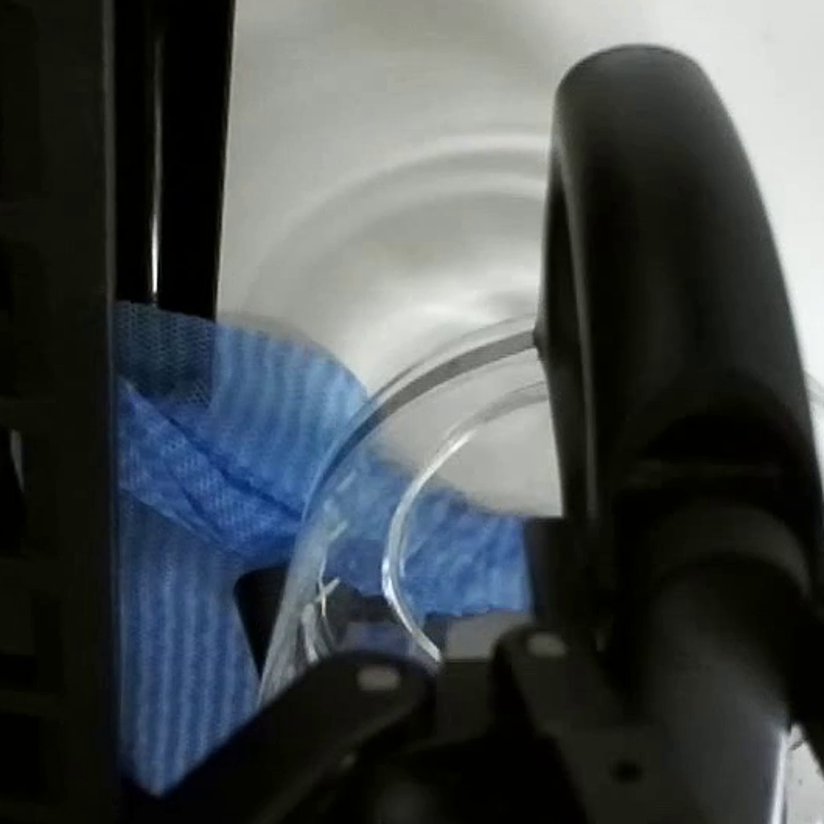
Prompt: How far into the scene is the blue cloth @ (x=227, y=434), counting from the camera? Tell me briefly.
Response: Roughly 29.9 cm.

